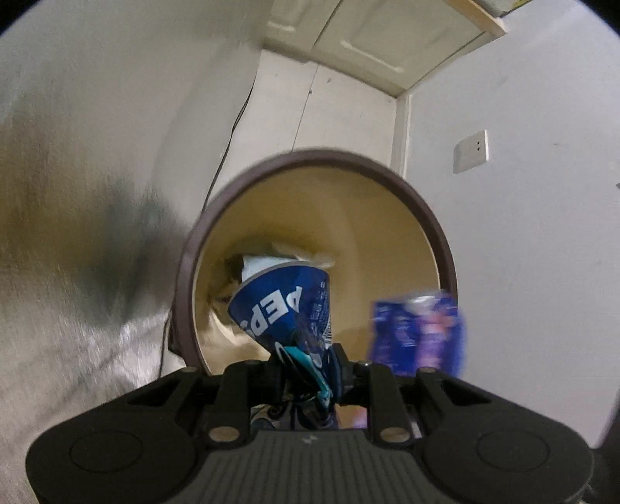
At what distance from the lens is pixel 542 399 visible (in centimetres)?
29.1

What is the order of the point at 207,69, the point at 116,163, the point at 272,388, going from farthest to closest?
1. the point at 207,69
2. the point at 116,163
3. the point at 272,388

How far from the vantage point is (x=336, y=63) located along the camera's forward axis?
2.407 feet

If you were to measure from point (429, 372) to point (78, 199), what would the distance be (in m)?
0.215

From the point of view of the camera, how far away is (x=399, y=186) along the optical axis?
0.237 meters

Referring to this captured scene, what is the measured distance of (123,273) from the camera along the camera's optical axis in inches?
9.91

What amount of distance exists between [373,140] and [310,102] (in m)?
0.231

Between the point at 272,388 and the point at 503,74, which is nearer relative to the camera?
the point at 272,388

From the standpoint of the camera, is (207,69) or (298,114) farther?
(298,114)

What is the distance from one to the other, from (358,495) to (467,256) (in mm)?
566

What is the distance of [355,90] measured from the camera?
0.800 metres

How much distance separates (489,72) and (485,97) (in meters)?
0.084

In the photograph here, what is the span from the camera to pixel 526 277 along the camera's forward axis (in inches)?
14.62

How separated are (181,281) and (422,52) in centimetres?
88.7

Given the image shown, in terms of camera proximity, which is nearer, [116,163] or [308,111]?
[116,163]

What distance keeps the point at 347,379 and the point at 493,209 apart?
1.706 ft

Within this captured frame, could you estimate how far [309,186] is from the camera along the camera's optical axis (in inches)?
9.85

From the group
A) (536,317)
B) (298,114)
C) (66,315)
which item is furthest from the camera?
(298,114)

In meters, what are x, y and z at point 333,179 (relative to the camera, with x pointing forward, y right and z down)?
(0.239, 0.020, -0.090)

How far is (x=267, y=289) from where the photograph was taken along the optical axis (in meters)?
0.132

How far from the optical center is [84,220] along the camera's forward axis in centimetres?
15.2

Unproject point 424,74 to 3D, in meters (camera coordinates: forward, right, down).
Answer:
(0.682, 0.362, -0.657)

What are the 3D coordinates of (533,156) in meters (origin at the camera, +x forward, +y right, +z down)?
(0.365, 0.403, -0.228)
